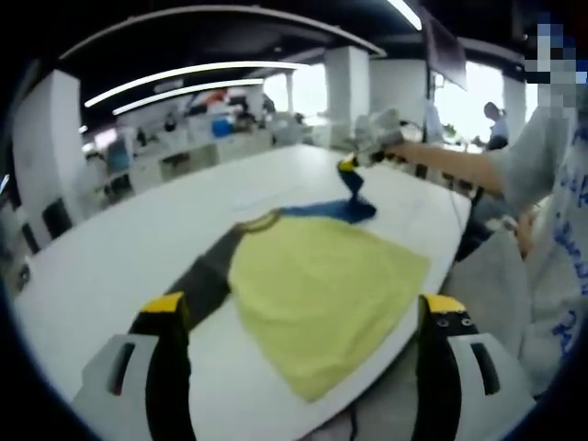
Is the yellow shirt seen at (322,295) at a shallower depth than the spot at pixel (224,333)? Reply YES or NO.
NO
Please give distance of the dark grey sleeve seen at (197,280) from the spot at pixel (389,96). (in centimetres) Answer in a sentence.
The spot at pixel (389,96) lies at a distance from the dark grey sleeve seen at (197,280) of about 546.7 cm.
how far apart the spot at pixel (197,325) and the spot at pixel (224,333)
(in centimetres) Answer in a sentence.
The segment joining the spot at pixel (197,325) and the spot at pixel (224,333) has a length of 5.5 cm.
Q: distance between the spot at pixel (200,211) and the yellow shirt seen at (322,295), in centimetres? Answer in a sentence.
In the real scene, the spot at pixel (200,211) and the yellow shirt seen at (322,295) are separated by 49.7 cm, point to point.
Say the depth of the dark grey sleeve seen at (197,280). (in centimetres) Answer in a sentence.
The distance between the lens and the dark grey sleeve seen at (197,280) is 35.4 cm.
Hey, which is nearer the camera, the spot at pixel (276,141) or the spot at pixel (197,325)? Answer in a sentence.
Of the spot at pixel (276,141) and the spot at pixel (197,325), the shallower in depth is the spot at pixel (197,325).
